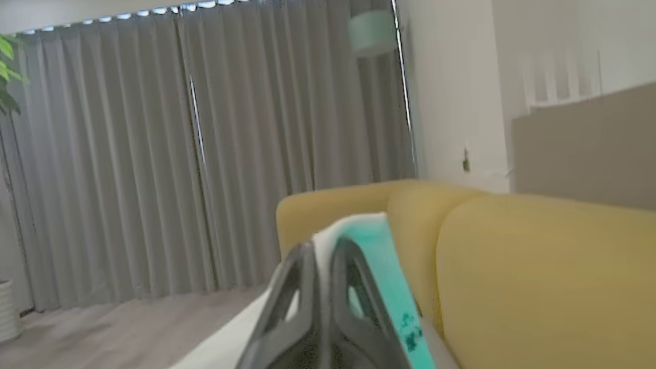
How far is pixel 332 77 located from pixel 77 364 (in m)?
2.425

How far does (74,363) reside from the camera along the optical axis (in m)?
2.399

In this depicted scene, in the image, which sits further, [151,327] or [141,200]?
[141,200]

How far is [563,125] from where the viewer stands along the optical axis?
125.9cm

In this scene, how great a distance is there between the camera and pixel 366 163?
3625 millimetres

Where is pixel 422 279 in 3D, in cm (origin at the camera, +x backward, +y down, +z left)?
(-156.5, 30.2, -30.1)

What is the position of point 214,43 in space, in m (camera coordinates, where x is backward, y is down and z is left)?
(-3.599, -1.005, 0.815)

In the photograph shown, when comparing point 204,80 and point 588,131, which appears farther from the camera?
point 204,80

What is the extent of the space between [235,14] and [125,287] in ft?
7.095

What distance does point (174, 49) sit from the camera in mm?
3602

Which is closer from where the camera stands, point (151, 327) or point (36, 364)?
point (36, 364)

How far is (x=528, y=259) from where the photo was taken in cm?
77.2

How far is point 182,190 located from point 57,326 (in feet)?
4.025

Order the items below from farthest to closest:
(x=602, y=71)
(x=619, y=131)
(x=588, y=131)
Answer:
(x=602, y=71), (x=588, y=131), (x=619, y=131)

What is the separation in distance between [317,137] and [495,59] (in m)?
2.071

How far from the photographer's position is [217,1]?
3595 mm

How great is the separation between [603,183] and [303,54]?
9.146 feet

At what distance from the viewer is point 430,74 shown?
2.726 metres

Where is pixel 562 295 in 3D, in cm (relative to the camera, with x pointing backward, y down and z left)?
(-63.8, 14.4, -30.5)

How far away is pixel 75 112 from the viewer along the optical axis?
361.7cm

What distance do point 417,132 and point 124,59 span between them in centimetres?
216.0

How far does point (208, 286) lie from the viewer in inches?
143.36

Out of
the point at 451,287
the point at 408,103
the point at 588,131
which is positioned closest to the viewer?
the point at 588,131
